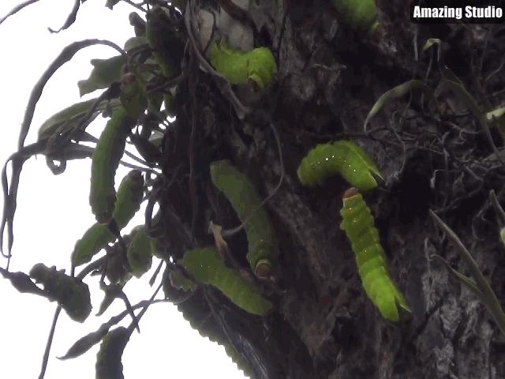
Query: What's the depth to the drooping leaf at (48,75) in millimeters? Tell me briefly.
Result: Maybe 699 mm.
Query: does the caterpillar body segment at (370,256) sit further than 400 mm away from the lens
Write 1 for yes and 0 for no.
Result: 1
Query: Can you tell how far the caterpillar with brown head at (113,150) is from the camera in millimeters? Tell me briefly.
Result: Approximately 660 mm.
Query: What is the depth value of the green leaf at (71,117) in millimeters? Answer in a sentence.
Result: It's roughly 740 mm from the lens.
